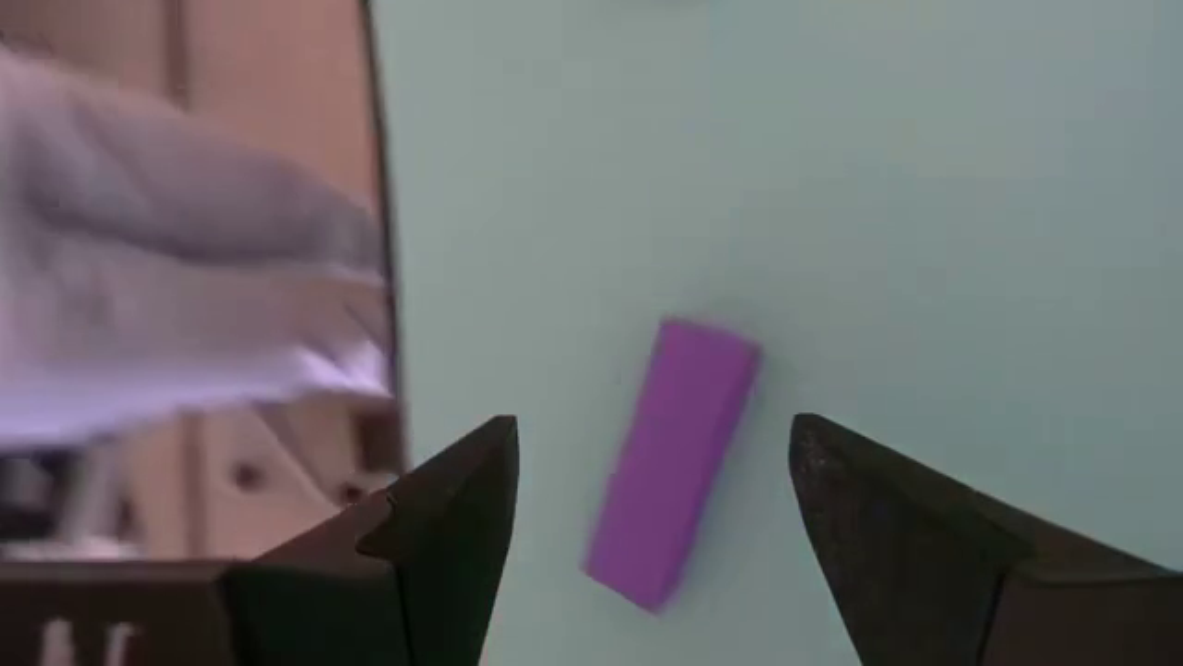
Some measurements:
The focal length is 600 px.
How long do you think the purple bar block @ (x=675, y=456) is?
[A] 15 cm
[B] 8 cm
[B] 8 cm
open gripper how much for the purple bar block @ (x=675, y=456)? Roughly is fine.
3 cm
